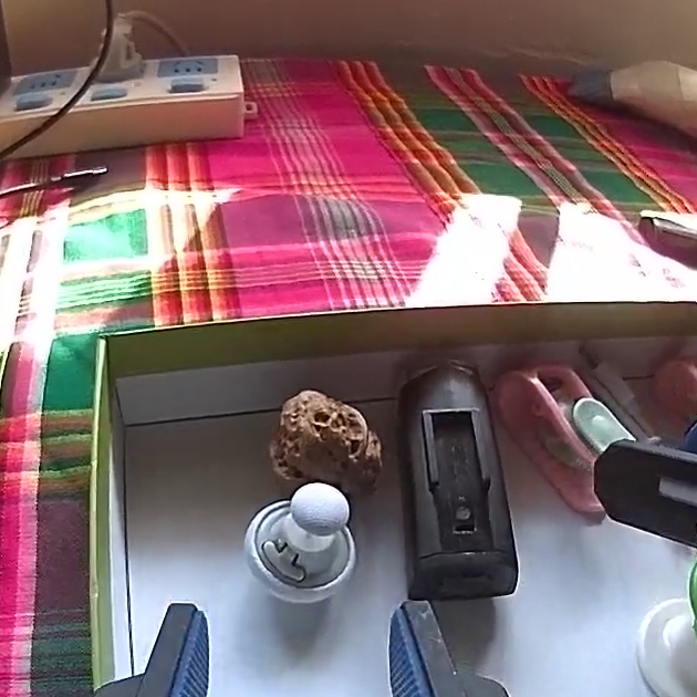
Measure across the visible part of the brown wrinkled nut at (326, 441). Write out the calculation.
Real size ≈ 2.6 cm
Edge pixels: (276, 429), (380, 455)
Apparent size = sqrt((380 - 276)^2 + (455 - 429)^2) = 107 px
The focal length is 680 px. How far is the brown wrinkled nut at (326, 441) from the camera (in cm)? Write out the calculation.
Distance = focal length * real size / apparent size = 680 * 2.6 / 107 = 16.5 cm
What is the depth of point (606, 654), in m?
0.155
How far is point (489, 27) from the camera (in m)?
0.442
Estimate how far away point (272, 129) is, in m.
0.340
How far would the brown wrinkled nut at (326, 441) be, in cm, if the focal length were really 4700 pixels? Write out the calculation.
Distance = focal length * real size / apparent size = 4700 * 2.6 / 107 = 114.2 cm
